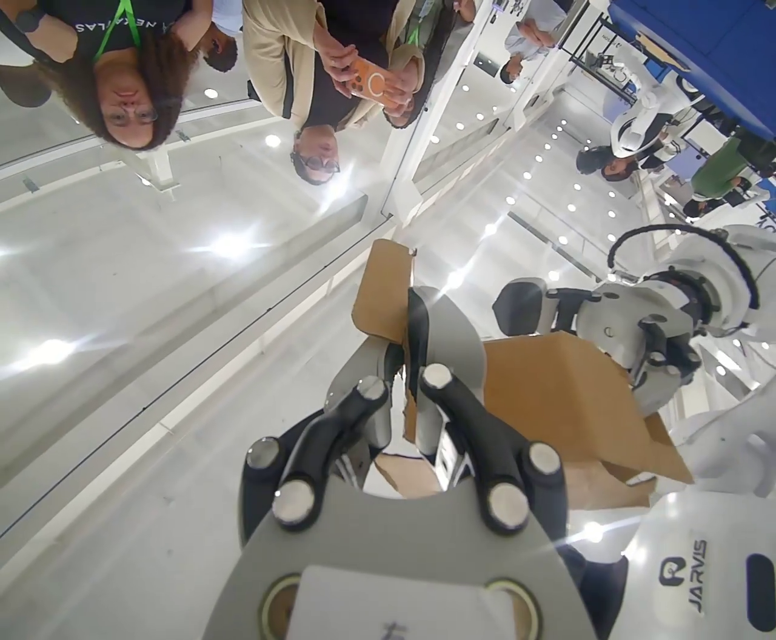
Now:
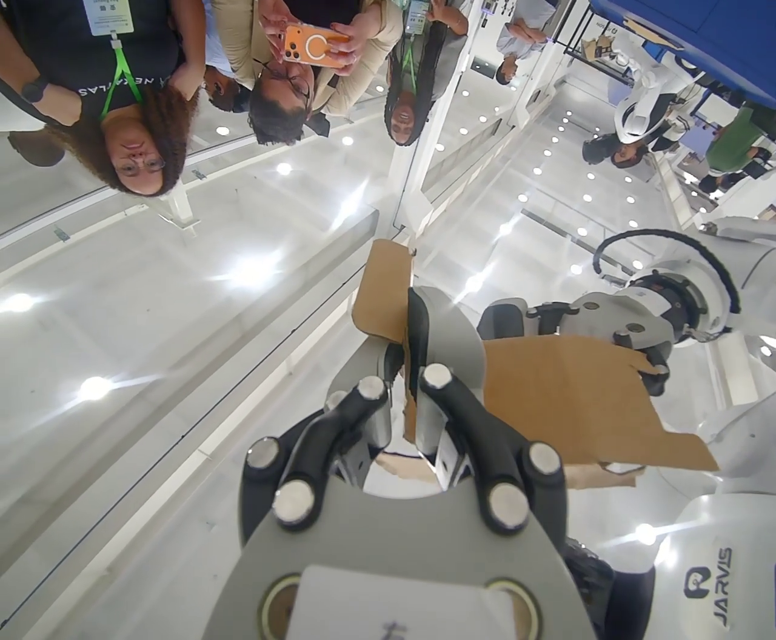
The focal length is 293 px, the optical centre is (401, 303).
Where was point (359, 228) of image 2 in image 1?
[346, 211]
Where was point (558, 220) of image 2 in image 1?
[542, 226]
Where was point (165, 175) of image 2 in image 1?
[156, 129]
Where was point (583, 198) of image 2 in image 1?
[567, 207]
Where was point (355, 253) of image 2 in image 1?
[339, 237]
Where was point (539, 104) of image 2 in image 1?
[536, 109]
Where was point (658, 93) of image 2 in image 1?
[655, 112]
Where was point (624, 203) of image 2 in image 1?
[605, 217]
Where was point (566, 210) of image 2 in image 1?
[550, 217]
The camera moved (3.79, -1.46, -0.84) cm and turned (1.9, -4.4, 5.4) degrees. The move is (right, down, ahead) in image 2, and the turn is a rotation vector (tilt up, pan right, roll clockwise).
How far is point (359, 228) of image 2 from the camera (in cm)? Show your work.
In image 1: (346, 211)
Lens distortion: small
Corrected for the turn = (346, 211) rotated by (-1.9, 4.4, -5.4) degrees = (362, 227)
Parallax in x = 362 - 359 = 3 px, too small to triangulate
Depth by eye ~ 501.0 cm
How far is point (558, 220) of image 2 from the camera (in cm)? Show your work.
In image 1: (542, 226)
Lens distortion: small
Corrected for the turn = (542, 226) rotated by (-1.9, 4.4, -5.4) degrees = (562, 219)
Parallax in x = 562 - 558 = 4 px, too small to triangulate
Depth by eye ~ 549.1 cm
